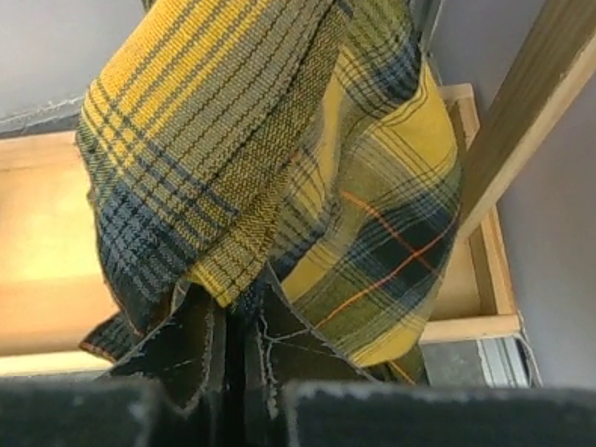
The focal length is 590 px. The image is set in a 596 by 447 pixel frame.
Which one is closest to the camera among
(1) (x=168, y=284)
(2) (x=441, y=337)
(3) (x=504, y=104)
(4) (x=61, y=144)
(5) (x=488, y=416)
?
(5) (x=488, y=416)

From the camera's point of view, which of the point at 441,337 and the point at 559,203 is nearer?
the point at 559,203

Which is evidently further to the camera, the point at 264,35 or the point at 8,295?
the point at 8,295

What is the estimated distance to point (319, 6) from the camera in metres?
0.10

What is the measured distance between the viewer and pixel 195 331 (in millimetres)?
95

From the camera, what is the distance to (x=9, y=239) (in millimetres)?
602

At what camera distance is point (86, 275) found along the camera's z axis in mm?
589

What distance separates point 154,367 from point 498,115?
0.39 m

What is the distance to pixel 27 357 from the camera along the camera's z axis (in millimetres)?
522

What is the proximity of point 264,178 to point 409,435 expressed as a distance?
7.2 centimetres

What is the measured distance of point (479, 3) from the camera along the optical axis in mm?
521

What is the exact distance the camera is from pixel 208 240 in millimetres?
102

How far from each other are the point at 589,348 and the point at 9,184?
0.57 m

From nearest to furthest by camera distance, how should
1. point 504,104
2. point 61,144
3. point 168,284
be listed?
point 168,284
point 504,104
point 61,144

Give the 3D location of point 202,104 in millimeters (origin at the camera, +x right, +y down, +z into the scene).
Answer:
(-15, -19, 93)

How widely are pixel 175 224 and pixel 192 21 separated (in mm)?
33

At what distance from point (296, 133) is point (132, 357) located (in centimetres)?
4.6

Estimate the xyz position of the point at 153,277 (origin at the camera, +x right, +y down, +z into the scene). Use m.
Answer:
(-0.026, 0.010, 0.104)

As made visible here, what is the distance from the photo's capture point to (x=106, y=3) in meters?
0.50

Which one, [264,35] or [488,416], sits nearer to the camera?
[488,416]

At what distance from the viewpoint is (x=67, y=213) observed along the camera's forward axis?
60.7cm

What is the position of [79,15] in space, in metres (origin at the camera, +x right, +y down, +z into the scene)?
(-0.197, -0.186, 0.508)

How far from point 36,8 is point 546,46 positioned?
0.40 m
